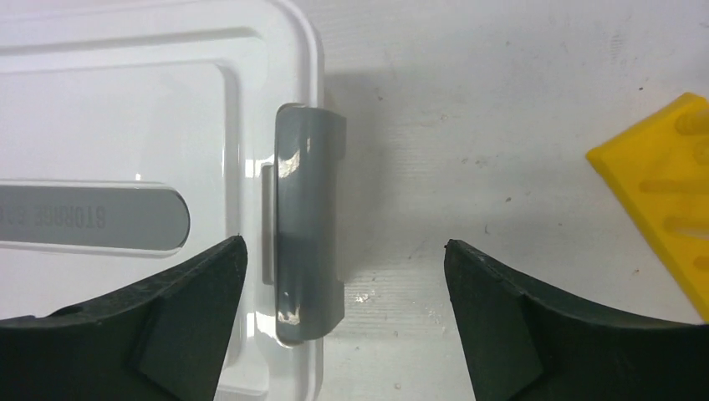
[request] What's the distance from my viewpoint to the point at (334, 307)?
(A) 58.0 centimeters (B) 31.6 centimeters (C) 106.4 centimeters (D) 17.2 centimeters
[reply] (D)
[request] Quick sanity check: the point at (446, 25) more than 70 centimeters out from the camera?
(A) No (B) Yes
[reply] (A)
[request] Give me the depth of the point at (589, 100).
(A) 11.0 centimeters (B) 17.3 centimeters (C) 7.0 centimeters (D) 27.1 centimeters
[reply] (D)
[request] I need the actual distance from the point at (114, 306) to the point at (446, 25), not the on-screen one.
(A) 29.7 centimeters (B) 16.2 centimeters
[reply] (A)
[request] I'd like to know how much farther the point at (375, 304) is than the point at (114, 306) from where the camera is.
(A) 15.5 centimeters (B) 24.0 centimeters
[reply] (B)
[request] Need depth of the point at (548, 190) from the camera.
(A) 16.7 centimeters (B) 9.9 centimeters (C) 28.1 centimeters (D) 47.2 centimeters
[reply] (C)
[request] What is the distance between the camera and the point at (604, 64)?
(A) 2.6 centimeters (B) 26.7 centimeters (C) 12.3 centimeters (D) 5.7 centimeters
[reply] (B)
